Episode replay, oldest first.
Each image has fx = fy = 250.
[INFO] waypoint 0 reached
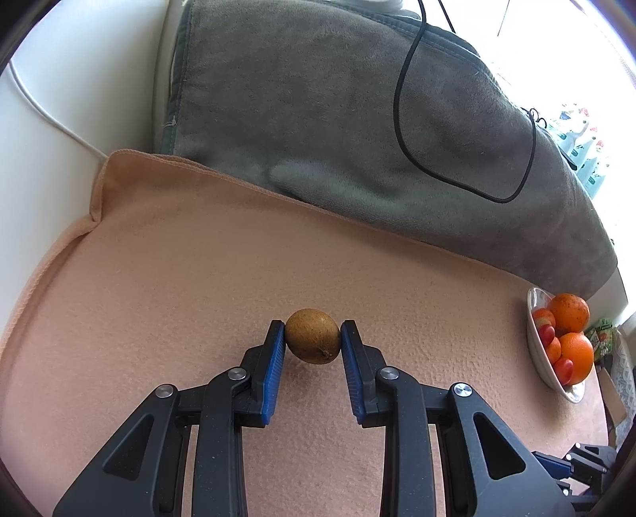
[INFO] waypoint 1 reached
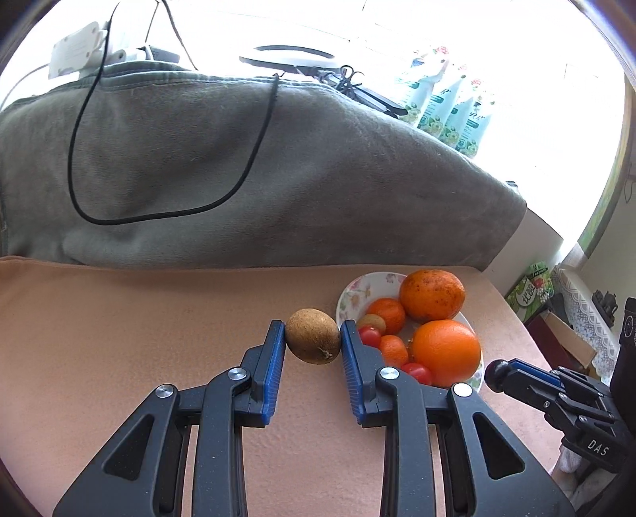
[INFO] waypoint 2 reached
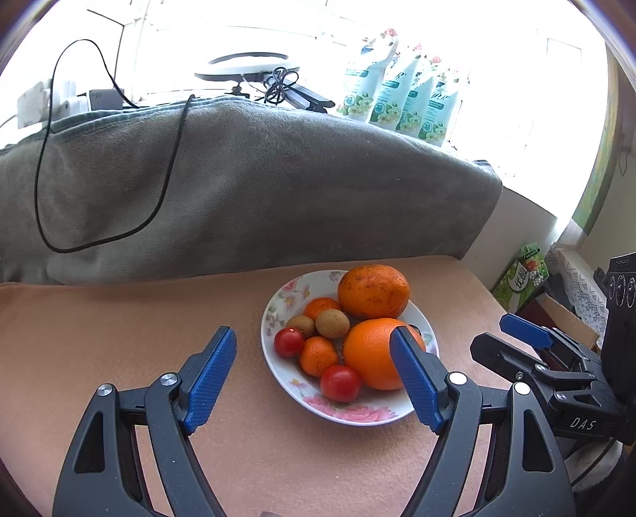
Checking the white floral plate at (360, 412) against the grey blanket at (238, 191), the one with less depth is the white floral plate.
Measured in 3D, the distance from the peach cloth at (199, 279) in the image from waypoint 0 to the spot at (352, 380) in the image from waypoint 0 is eleven centimetres.
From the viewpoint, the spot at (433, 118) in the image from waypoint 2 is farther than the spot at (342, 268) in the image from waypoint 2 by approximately nine centimetres.
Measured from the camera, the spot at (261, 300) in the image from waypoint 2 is twenty-six centimetres away.
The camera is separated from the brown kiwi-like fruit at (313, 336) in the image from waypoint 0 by eleven centimetres.
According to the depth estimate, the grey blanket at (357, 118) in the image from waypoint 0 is sixteen centimetres from the camera.
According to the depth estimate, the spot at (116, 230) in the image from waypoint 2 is eighteen centimetres from the camera.
